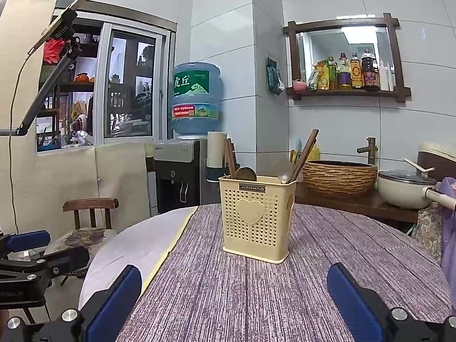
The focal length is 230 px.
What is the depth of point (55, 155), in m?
0.791
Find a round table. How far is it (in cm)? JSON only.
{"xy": [271, 332], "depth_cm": 25.2}
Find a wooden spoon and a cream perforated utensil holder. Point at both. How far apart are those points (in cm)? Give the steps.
Wooden spoon: at (245, 173), depth ≈ 47.7 cm
Cream perforated utensil holder: at (255, 215), depth ≈ 42.8 cm
Gap in the image plane ≈ 8.4 cm
Depth gap = 47.7 − 42.8 = 4.9 cm
Straight-line distance = √(gap in the image plane² + depth gap²) = √(8.4² + 4.9²) = 9.7 cm
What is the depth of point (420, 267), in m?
0.346
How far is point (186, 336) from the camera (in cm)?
24.5
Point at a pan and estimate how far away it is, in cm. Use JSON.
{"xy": [410, 187], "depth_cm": 68.4}
